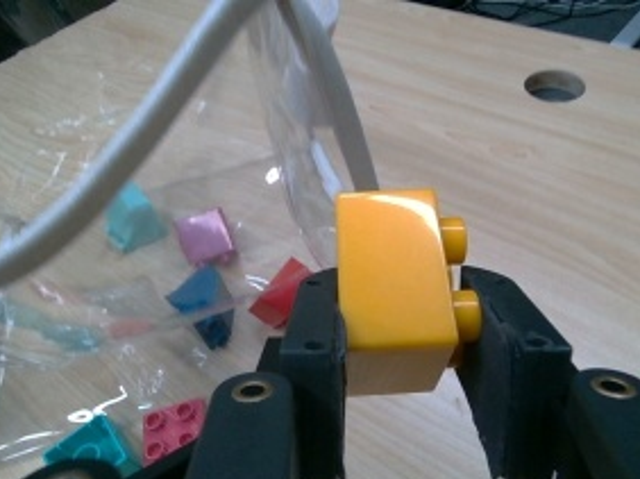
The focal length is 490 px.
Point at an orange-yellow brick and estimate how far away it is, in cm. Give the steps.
Location: (396, 287)
Edge pixels: (338, 297), (451, 286)
Span in the image = √((451 − 338)² + (297 − 286)²) = 114 px
Physical span ≈ 2.1 cm
Distance = focal length × physical span / span in the image = 490 × 2.1 / 114 = 9.0 cm
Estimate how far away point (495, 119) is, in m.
0.396
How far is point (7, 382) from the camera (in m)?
0.288
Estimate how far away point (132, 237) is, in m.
0.340
